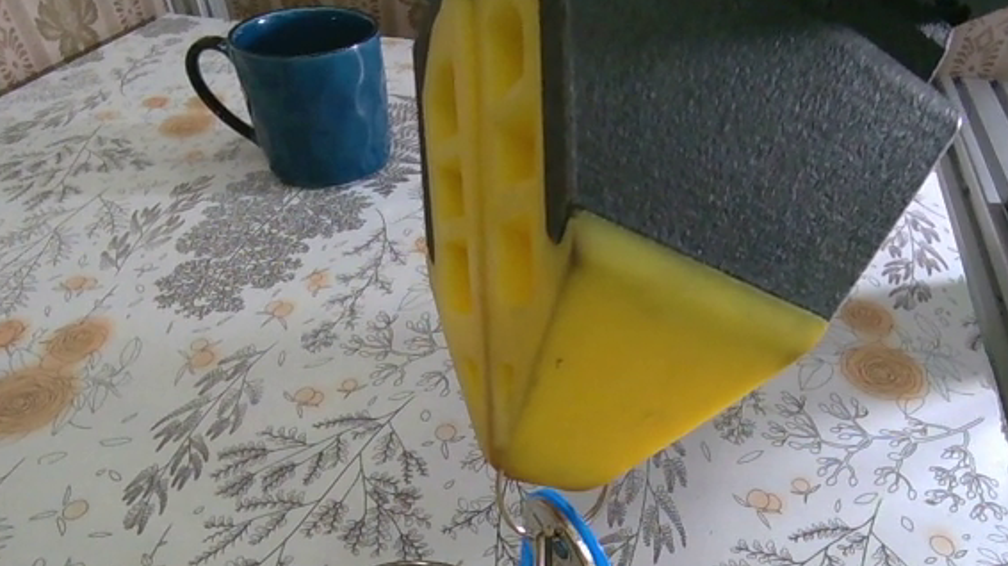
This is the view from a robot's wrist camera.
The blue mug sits 38.3 centimetres from the camera.
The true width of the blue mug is 11.6 centimetres.
